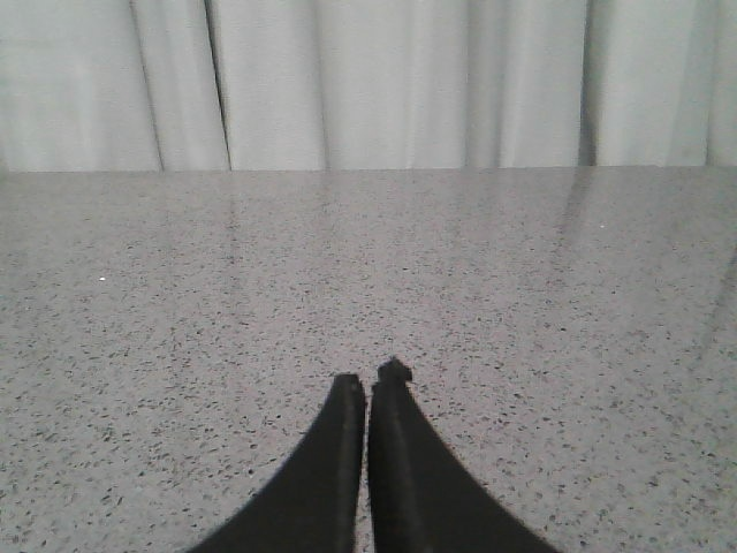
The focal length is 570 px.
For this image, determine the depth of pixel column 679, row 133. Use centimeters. 65.0 cm
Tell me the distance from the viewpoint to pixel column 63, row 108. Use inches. 22.8 in
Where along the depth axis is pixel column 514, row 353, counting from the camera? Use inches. 11.8 in
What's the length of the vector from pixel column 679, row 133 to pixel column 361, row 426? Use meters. 0.682 m
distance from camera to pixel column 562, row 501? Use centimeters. 21.0 cm
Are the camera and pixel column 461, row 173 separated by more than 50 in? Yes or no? no
